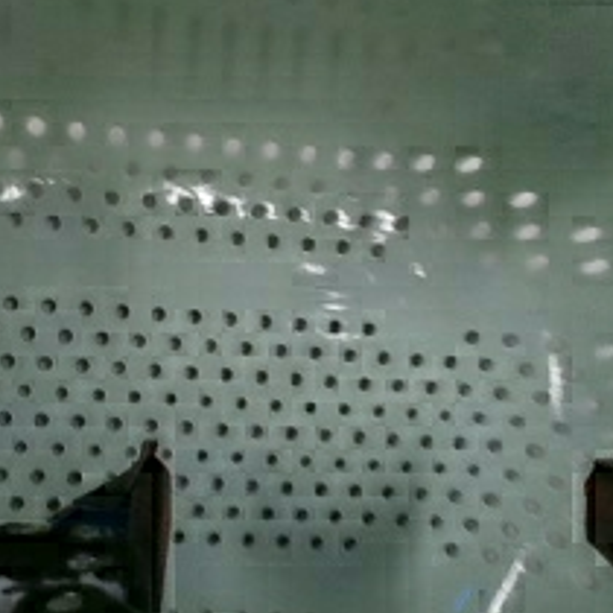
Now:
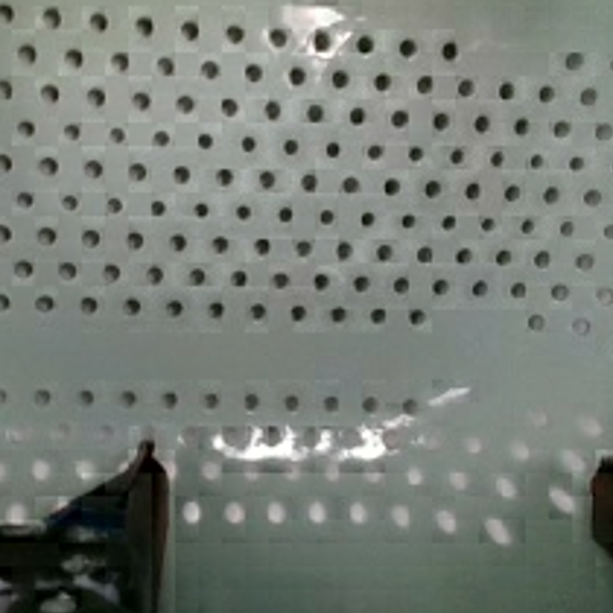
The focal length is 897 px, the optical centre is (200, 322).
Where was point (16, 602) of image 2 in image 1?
on the gripper
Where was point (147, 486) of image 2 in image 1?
on the gripper
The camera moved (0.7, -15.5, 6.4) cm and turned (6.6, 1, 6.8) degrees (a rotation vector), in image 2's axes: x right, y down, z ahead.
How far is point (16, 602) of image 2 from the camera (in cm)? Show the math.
Same point in image 1: it moves with the camera, so can't triangulate
Depth by eye ≈ 10.4 cm
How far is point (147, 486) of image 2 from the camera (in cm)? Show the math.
Same point in image 1: it moves with the camera, so can't triangulate
Depth by eye ≈ 14.2 cm
